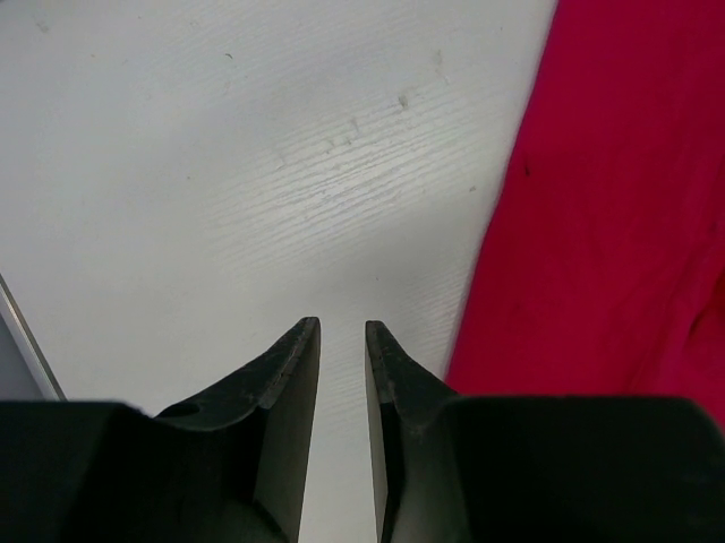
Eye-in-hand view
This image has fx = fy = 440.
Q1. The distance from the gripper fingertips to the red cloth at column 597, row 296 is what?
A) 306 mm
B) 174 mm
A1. B)

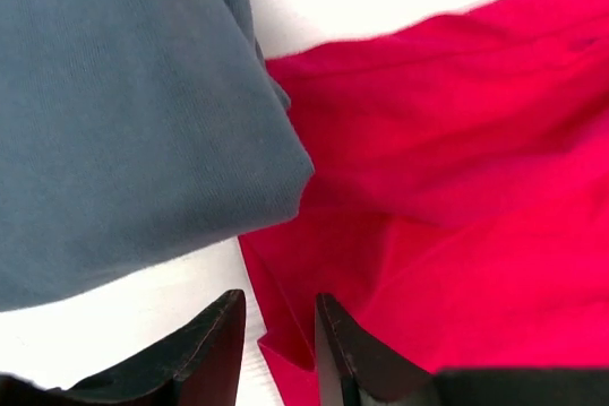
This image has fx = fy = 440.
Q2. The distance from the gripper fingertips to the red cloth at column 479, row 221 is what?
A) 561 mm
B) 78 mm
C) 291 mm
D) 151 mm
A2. B)

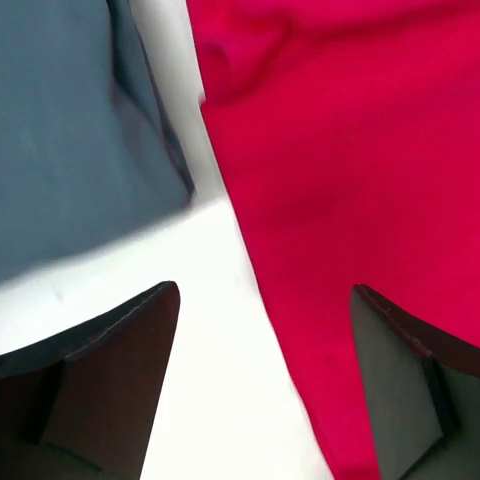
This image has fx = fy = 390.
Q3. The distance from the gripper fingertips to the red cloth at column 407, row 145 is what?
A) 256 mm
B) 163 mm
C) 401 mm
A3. B)

